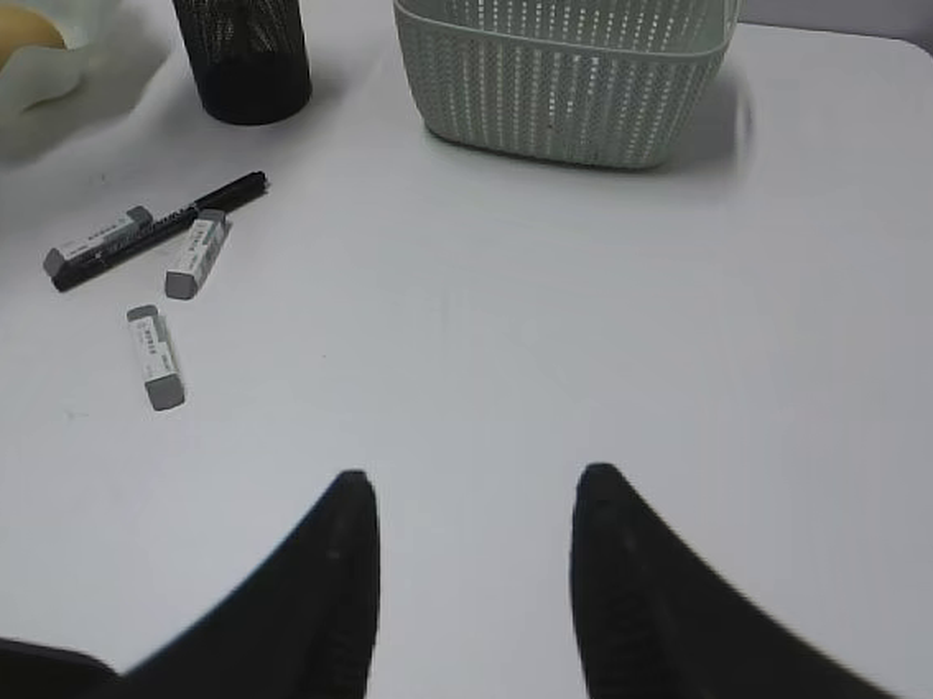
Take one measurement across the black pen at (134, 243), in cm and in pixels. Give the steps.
Physical size: about 13.0 cm
Edge pixels: (53, 283), (266, 179)
Size in the image = sqrt((266 - 53)^2 + (283 - 179)^2) = 237 px
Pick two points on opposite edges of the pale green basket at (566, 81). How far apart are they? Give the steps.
Physical size: about 17.6 cm
Edge pixels: (410, 83), (708, 83)
Size in the image = 708 - 410 = 298 px
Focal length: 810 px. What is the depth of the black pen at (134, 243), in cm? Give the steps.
Distance from the camera = focal length * physical size / size in the image = 810 * 13.0 / 237 = 44.4 cm
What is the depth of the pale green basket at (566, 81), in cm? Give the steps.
Distance from the camera = focal length * physical size / size in the image = 810 * 17.6 / 298 = 47.8 cm
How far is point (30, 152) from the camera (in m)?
0.505
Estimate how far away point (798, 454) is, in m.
0.383
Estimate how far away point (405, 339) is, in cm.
42.1
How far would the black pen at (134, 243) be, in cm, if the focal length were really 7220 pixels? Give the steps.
Distance from the camera = focal length * physical size / size in the image = 7220 * 13.0 / 237 = 396.0 cm
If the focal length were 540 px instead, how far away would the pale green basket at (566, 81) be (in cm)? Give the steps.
Distance from the camera = focal length * physical size / size in the image = 540 * 17.6 / 298 = 31.9 cm
